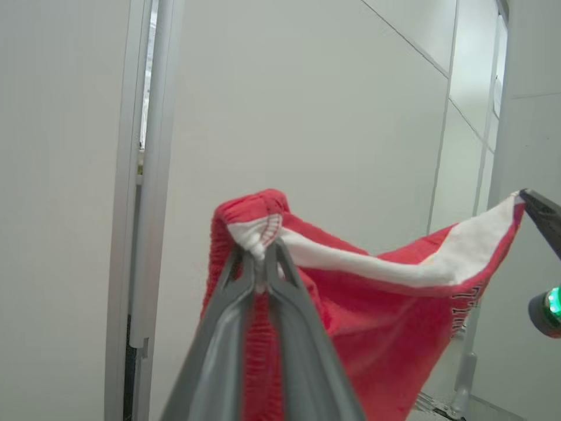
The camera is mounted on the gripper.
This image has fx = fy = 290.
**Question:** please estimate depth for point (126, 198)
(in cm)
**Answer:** about 42.0 centimetres

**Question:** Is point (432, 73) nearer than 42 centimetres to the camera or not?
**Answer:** no

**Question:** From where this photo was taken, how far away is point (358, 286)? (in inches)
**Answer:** about 5.4 inches

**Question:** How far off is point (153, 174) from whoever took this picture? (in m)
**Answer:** about 0.440 metres

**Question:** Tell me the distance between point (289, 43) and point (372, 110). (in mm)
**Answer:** about 255 millimetres

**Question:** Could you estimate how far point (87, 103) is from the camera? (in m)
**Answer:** about 0.376 metres

